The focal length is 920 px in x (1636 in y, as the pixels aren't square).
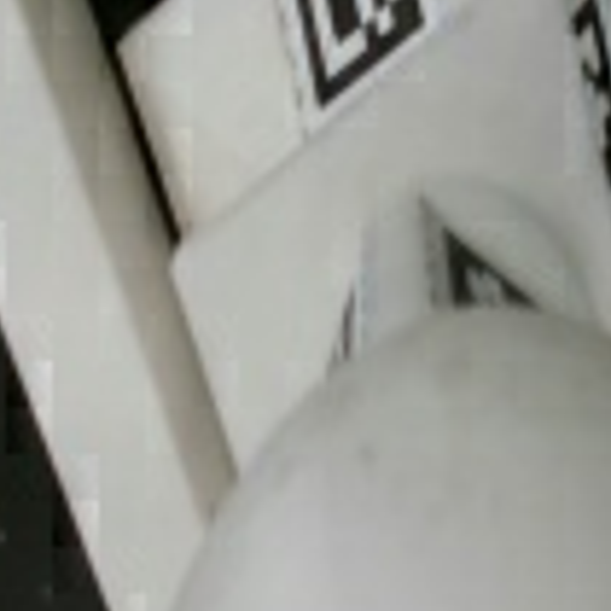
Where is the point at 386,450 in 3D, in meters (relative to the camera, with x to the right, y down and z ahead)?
(0.005, 0.005, 0.058)

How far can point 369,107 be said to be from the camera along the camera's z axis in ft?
0.400

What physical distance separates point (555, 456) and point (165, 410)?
0.119m

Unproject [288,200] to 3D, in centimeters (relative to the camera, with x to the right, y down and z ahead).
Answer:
(-0.2, -0.8, 12.4)

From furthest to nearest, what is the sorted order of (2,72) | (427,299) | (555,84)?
1. (2,72)
2. (555,84)
3. (427,299)

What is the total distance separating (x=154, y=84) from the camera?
6.96 inches

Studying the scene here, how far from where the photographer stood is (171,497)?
16.9 cm

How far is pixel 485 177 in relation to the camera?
0.121 m

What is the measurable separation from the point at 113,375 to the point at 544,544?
0.398 ft

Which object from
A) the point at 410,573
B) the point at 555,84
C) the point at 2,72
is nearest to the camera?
the point at 410,573

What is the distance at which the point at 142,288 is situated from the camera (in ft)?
0.558

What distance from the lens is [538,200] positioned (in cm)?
12.1

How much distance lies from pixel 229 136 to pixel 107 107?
2.3 centimetres

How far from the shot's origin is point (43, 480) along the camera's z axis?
0.203 m

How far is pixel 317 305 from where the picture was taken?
0.125 metres

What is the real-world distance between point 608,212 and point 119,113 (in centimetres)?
9.8

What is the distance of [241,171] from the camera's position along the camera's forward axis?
0.572ft

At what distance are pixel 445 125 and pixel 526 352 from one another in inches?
2.49

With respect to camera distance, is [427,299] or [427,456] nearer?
[427,456]

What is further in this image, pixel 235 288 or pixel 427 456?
pixel 235 288

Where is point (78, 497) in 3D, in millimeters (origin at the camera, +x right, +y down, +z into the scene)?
(-40, 19, 169)
